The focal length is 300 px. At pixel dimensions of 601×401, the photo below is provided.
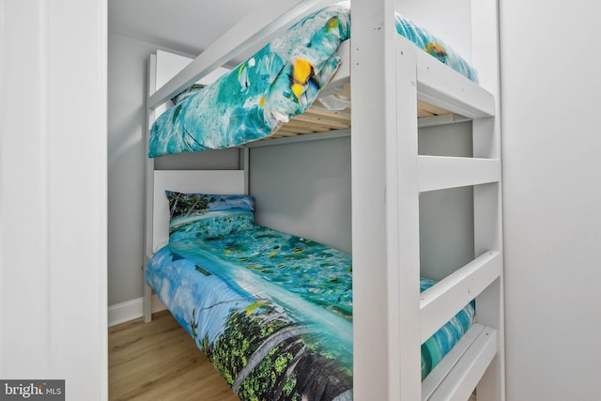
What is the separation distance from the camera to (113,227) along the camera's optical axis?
2145 mm

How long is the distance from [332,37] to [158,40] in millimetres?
2077

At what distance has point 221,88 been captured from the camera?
1064 mm

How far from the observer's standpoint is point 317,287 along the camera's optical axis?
4.15 feet

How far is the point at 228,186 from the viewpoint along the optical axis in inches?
100

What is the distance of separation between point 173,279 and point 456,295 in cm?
135

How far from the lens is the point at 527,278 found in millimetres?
1061

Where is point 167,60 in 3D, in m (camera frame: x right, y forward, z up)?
(-1.00, 2.24, 1.05)

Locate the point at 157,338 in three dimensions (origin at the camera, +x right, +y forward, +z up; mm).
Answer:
(-910, 1901, -877)

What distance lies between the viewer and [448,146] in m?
1.31

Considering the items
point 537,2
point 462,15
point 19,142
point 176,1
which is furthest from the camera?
point 176,1

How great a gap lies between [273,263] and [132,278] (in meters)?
1.32

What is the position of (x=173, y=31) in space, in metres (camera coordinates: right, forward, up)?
(-0.88, 2.08, 1.17)

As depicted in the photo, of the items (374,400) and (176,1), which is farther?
(176,1)

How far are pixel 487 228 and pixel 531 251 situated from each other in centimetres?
15

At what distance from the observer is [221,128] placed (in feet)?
3.42

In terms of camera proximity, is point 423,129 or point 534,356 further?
point 423,129

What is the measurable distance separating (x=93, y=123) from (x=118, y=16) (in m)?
2.11

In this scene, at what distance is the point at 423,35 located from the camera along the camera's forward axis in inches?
32.6

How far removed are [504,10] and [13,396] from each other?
5.09ft

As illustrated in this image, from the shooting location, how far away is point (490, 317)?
1123 mm

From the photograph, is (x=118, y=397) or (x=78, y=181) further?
(x=118, y=397)

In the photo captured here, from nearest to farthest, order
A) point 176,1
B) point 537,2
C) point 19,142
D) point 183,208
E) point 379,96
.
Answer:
point 19,142, point 379,96, point 537,2, point 176,1, point 183,208
